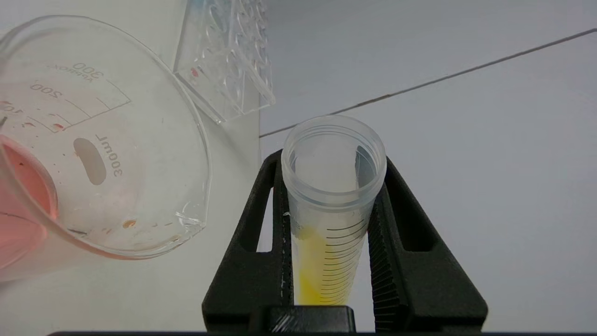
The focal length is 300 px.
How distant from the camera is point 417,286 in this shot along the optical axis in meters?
0.071

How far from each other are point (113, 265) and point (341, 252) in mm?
156

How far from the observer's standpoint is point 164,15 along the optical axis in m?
0.309

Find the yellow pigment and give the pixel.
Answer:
(322, 266)

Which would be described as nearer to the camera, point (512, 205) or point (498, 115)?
point (512, 205)

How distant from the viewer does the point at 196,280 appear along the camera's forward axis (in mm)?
256

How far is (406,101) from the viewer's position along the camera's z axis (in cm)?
38.1

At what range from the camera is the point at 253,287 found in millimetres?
72

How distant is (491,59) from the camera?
0.362 m

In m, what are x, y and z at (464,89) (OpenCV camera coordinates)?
(0.194, -0.098, 0.359)

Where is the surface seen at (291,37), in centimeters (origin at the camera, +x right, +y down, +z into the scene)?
(-1.6, -23.1, 52.1)

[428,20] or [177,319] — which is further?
[428,20]

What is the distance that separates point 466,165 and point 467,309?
29.0cm

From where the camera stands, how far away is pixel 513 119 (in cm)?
32.3

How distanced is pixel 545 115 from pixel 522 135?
0.031 m

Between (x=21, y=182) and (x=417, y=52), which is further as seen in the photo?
(x=417, y=52)

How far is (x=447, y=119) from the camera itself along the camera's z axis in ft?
1.147

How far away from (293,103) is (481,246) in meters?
0.300
